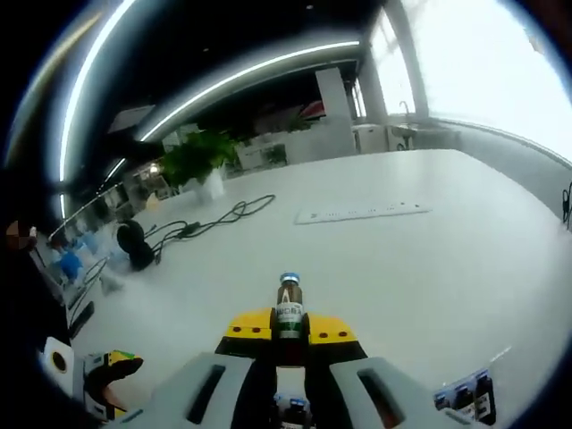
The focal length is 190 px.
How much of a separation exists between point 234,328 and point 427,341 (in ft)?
0.606

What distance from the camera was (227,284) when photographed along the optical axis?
11.23 inches

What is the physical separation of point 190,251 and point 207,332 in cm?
26.2

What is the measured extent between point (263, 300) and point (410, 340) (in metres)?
0.194

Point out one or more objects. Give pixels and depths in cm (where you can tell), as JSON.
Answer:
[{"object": "potted plant", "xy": [201, 155], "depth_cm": 63.6}, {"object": "white table", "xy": [392, 268], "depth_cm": 23.1}, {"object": "black cable", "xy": [210, 222]}, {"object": "small brown medicine bottle", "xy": [287, 302], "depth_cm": 10.7}, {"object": "white power strip", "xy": [363, 214], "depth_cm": 37.4}]

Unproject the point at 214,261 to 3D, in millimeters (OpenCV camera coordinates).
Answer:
(-165, 85, 353)

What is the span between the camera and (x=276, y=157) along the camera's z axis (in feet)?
13.102

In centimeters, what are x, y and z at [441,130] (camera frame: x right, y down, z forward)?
(115.2, -70.2, 103.9)

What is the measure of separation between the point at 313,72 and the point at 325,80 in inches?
16.65

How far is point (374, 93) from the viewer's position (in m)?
3.134

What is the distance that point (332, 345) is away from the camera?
0.066m

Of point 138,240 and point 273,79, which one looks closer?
point 138,240

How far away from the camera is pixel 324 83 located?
391.1 cm

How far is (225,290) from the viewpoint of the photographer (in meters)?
0.272

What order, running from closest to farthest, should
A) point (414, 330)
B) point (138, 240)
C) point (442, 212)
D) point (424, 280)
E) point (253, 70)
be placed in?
point (414, 330) → point (424, 280) → point (442, 212) → point (138, 240) → point (253, 70)

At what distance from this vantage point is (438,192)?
0.367m

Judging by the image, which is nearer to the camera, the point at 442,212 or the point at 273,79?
the point at 442,212

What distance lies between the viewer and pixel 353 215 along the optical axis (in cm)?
37.6
